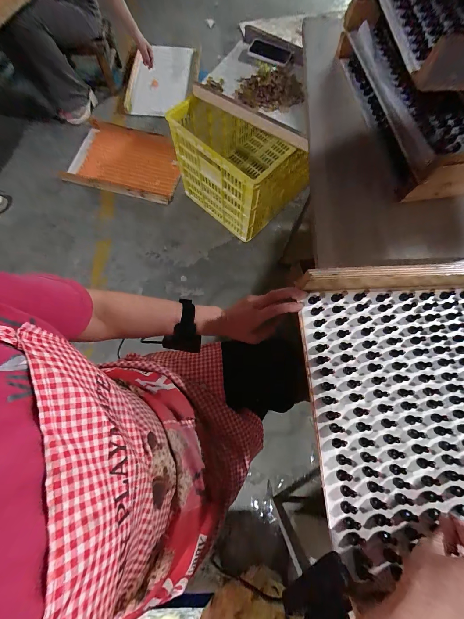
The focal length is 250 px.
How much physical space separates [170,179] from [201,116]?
1.056 feet

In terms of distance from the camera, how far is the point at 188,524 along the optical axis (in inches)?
14.39

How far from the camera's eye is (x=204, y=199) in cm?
114.8

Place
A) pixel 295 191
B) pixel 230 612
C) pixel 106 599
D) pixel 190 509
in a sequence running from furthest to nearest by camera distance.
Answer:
pixel 295 191
pixel 190 509
pixel 230 612
pixel 106 599

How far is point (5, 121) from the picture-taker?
1.147 m

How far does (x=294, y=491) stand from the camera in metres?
0.908

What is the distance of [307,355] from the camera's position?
349 mm

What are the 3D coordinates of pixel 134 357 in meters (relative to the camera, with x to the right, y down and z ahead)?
(-0.195, 0.096, 0.498)

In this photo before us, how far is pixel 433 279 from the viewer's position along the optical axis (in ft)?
1.233

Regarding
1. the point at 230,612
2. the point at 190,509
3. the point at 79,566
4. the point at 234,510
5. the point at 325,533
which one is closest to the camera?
the point at 79,566

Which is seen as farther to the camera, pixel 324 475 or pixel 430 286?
pixel 430 286

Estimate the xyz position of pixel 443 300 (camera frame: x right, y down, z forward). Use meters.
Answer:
(0.318, -0.014, 0.375)

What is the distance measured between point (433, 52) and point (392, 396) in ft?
1.432

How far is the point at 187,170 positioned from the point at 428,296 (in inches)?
39.40

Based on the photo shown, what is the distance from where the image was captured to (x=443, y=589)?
8.11 inches

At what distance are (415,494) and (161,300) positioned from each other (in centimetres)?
42.9

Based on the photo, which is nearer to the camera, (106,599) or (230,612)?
(106,599)

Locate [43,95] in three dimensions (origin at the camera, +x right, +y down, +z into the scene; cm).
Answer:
(-85.2, -96.9, 112.8)

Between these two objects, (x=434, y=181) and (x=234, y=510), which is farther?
(x=234, y=510)

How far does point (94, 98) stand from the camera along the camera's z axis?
125.1 cm

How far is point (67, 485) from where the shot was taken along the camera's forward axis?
17.6 cm

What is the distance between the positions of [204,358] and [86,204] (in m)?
1.058

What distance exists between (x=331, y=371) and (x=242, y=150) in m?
1.331
